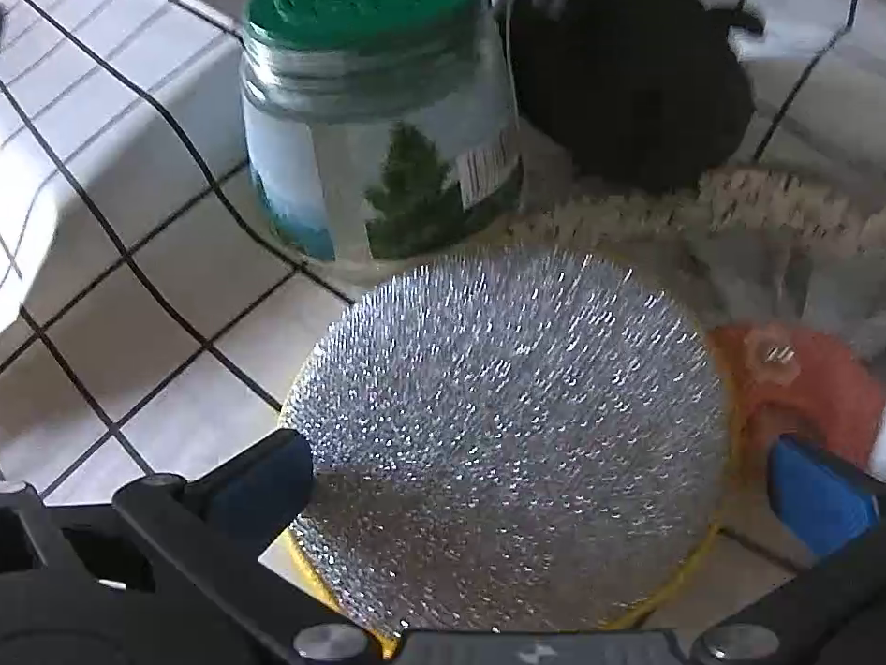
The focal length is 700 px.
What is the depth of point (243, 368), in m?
0.185
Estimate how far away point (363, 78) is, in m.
0.157
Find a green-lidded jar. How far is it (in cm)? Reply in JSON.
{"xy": [378, 107], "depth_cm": 16.1}
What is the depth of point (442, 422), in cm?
12.9
